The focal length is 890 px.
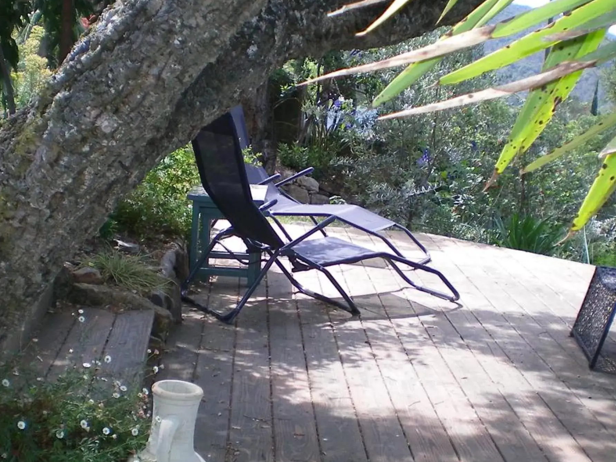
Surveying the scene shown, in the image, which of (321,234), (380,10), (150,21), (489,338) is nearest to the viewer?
(150,21)

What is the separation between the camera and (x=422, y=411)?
11.6ft

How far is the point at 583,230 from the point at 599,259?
40 centimetres

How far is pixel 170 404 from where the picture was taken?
7.70 ft

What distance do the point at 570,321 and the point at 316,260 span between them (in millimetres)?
1526

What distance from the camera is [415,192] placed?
8.42 m

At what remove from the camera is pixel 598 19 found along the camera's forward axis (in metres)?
1.17

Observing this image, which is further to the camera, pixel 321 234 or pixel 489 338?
pixel 321 234

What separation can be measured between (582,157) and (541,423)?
20.2 ft

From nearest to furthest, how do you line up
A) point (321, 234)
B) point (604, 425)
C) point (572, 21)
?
point (572, 21), point (604, 425), point (321, 234)

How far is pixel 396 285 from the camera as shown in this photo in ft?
18.5

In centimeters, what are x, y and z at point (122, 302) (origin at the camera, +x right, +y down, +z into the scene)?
(-87, 33, 412)

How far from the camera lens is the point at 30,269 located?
2.07 meters

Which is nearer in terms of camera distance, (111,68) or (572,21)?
(572,21)

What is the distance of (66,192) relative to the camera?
2.03 m

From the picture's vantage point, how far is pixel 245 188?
4.42 m

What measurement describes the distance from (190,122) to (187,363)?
6.01 ft

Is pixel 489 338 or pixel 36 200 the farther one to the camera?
pixel 489 338

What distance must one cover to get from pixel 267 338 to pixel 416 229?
4.38 meters

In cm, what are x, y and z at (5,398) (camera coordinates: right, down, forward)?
(-82, 45, 236)

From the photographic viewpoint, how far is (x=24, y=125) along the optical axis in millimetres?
2066

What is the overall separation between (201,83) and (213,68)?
0.05 meters

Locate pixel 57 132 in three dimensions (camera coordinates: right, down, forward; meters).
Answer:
(-0.57, -0.22, 2.01)
